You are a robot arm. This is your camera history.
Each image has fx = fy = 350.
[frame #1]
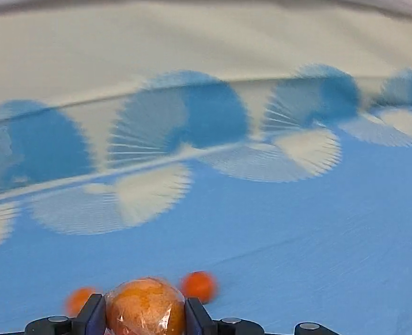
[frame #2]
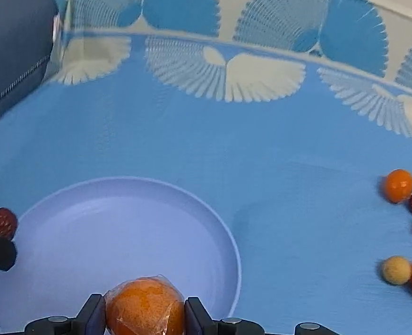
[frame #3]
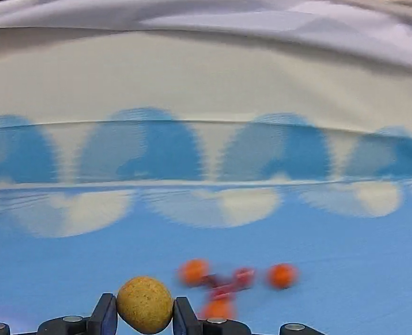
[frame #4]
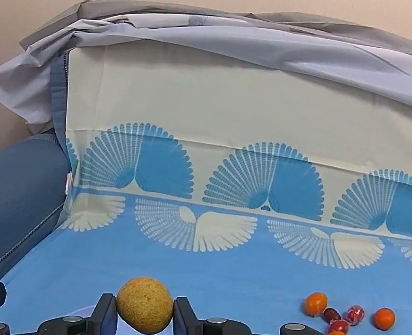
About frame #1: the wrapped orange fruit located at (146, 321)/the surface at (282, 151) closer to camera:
the wrapped orange fruit located at (146, 321)
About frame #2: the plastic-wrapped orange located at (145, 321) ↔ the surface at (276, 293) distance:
179 millimeters
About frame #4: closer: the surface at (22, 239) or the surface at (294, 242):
the surface at (22, 239)
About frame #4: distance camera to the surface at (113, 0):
806 millimeters
